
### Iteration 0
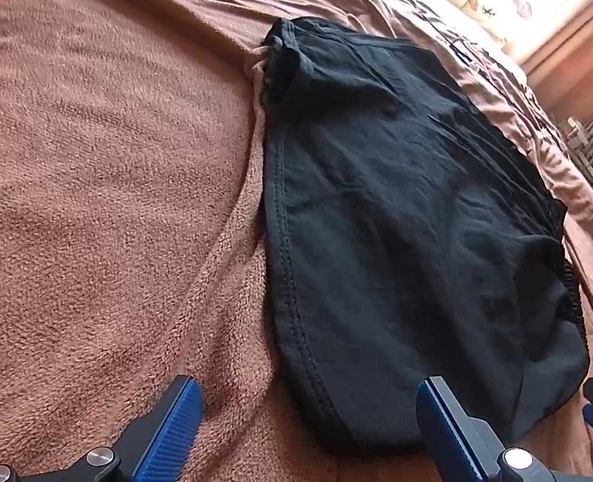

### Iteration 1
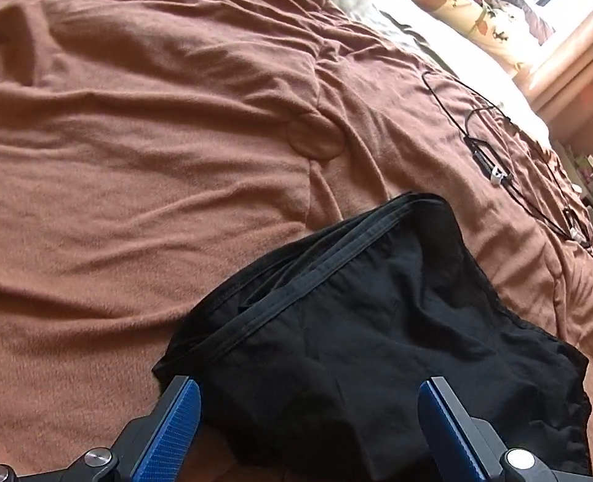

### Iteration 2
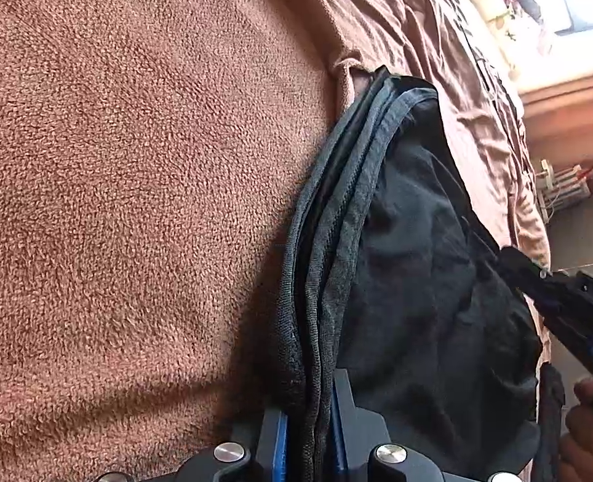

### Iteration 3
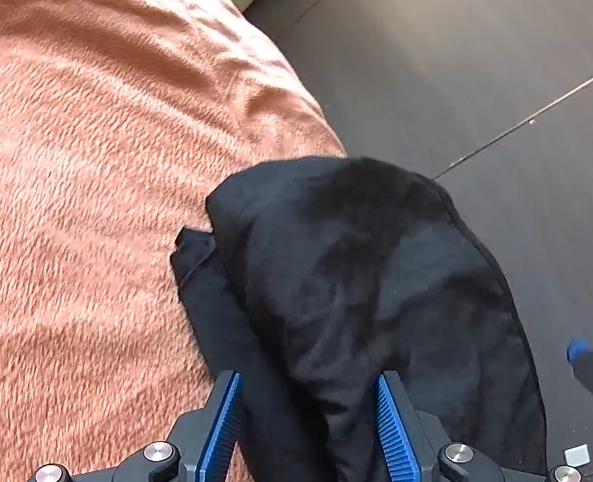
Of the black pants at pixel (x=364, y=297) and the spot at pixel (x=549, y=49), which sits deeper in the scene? The spot at pixel (x=549, y=49)
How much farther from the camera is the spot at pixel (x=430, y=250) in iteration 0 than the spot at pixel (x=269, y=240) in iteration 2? 6.6 centimeters
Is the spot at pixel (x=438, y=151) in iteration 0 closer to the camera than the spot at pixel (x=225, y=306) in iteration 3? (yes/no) No
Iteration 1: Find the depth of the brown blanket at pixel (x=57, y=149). 22.5 centimeters
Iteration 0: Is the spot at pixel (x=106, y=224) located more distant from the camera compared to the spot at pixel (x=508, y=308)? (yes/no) No
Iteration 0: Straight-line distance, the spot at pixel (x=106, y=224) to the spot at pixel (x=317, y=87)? 15.2 centimeters
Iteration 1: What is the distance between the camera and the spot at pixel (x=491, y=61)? 109.6 centimeters
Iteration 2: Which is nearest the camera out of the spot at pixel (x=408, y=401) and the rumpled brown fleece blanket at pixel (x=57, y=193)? The rumpled brown fleece blanket at pixel (x=57, y=193)
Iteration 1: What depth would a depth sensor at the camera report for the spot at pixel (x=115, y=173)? 23.9 centimeters
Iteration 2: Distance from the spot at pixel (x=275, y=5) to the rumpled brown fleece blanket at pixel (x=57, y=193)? 15.2 centimeters
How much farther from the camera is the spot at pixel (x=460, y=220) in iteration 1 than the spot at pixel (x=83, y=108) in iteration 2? 29.9 centimeters
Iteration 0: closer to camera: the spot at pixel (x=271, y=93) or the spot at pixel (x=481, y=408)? The spot at pixel (x=481, y=408)
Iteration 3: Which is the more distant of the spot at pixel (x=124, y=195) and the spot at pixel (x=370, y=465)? The spot at pixel (x=124, y=195)
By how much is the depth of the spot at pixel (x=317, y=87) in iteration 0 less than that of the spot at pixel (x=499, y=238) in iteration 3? 69.6 centimeters
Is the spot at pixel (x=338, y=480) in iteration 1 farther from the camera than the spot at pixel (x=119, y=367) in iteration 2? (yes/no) Yes
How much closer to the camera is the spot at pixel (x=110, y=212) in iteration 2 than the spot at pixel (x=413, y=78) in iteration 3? 87.8 centimeters
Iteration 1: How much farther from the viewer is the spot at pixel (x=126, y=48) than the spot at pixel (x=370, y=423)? 10.8 centimeters
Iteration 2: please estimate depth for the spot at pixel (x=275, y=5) 17.0 centimeters
